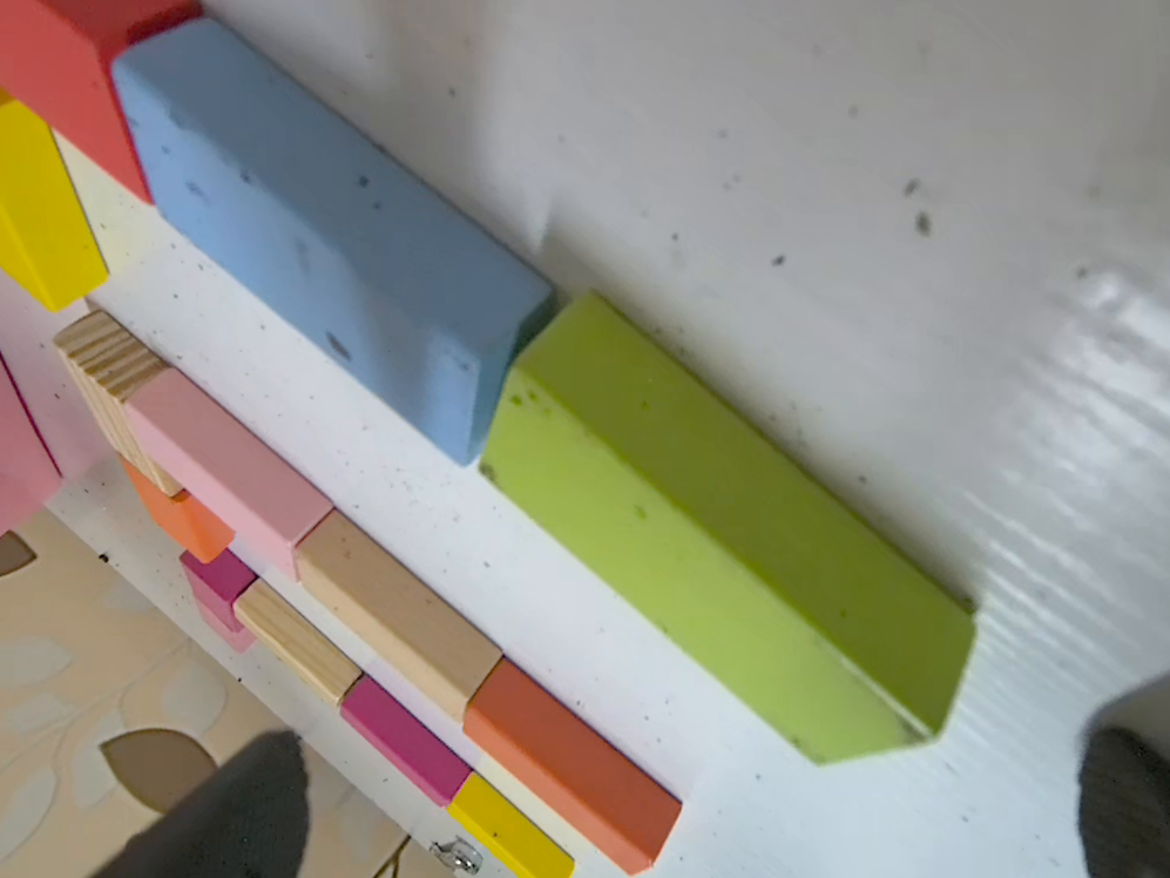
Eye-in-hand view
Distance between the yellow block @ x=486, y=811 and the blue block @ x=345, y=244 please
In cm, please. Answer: 30cm
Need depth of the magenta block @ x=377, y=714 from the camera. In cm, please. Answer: 32cm
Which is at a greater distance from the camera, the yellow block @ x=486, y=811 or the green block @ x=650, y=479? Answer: The yellow block
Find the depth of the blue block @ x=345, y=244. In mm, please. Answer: 94mm
